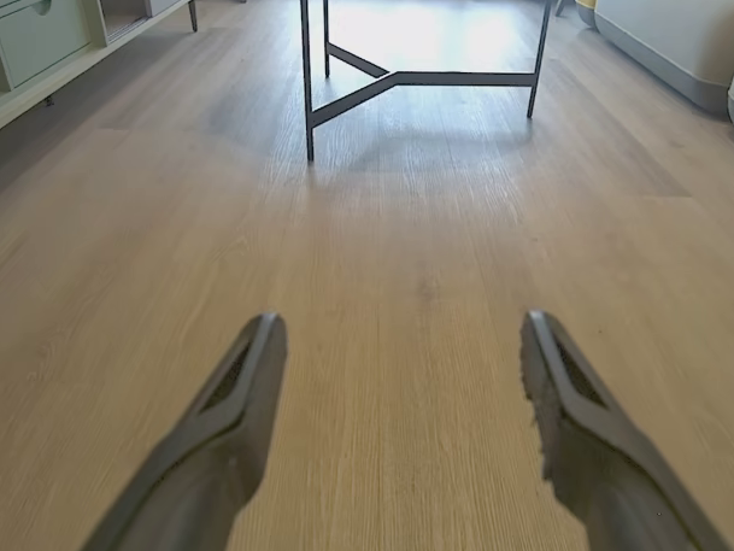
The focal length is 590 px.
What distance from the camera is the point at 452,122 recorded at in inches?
64.88

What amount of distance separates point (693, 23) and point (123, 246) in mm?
1728

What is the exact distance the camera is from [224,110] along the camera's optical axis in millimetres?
1708

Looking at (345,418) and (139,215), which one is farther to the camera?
(139,215)

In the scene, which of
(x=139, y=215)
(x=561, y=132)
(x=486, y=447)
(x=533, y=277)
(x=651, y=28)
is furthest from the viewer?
(x=651, y=28)

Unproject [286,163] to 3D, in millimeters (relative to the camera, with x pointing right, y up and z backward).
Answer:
(-195, 271, -1427)

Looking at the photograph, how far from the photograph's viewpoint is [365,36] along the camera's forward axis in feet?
7.83

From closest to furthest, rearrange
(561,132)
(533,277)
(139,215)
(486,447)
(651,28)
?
(486,447)
(533,277)
(139,215)
(561,132)
(651,28)

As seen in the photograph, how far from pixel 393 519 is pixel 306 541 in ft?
0.32

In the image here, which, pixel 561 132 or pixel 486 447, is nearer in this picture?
pixel 486 447

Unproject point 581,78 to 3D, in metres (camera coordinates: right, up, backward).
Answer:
(0.758, 0.700, -2.011)

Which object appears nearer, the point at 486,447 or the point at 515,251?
the point at 486,447

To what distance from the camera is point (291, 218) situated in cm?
120.6

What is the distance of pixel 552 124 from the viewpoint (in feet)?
5.37

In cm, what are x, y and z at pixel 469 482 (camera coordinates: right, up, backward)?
(12.1, -24.7, -69.9)

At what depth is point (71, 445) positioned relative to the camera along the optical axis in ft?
2.51

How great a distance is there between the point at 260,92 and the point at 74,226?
82.8cm

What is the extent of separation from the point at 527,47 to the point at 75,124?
5.504 feet

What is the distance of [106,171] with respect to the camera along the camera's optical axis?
1.38 metres

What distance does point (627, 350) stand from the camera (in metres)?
0.88

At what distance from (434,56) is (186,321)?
5.350ft

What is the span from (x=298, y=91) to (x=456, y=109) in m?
0.51

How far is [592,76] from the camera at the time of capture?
2.04m
